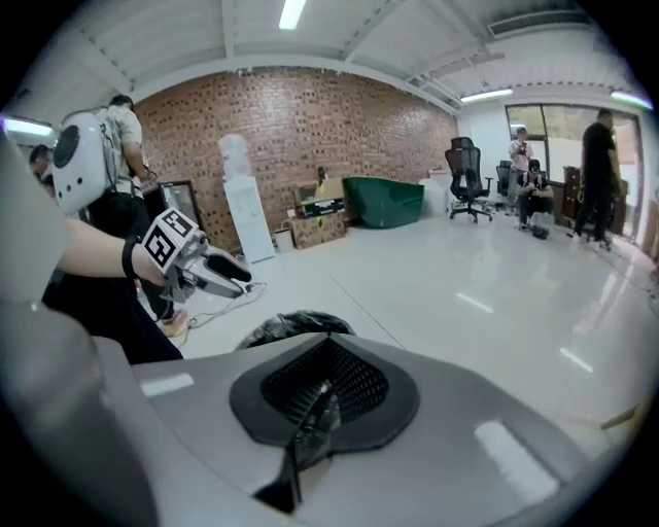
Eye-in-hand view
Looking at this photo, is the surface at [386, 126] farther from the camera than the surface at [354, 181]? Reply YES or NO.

YES

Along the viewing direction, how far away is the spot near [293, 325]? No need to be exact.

Around 1 ft

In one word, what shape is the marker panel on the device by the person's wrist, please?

Square

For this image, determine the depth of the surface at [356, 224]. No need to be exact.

Around 8 ft

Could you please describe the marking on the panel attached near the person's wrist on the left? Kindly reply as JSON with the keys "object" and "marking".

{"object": "panel near the wrist", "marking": "black-and-white square fiducial pattern"}

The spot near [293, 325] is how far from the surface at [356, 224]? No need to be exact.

Around 7 ft

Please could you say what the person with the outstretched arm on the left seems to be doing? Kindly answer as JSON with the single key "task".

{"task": "holding out or operating a hand-held gripper device"}

